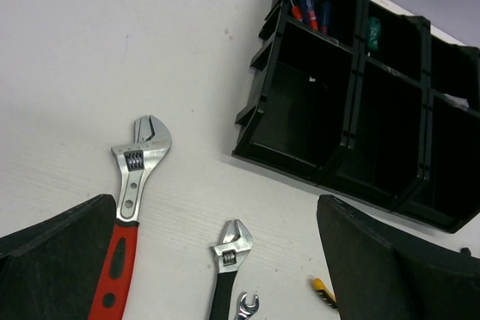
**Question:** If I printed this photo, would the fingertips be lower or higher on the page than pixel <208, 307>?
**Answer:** higher

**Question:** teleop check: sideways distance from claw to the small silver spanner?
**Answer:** right by 26 millimetres

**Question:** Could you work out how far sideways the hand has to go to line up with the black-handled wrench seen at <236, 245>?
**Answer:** right by 16 millimetres

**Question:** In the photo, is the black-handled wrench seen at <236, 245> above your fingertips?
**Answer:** no

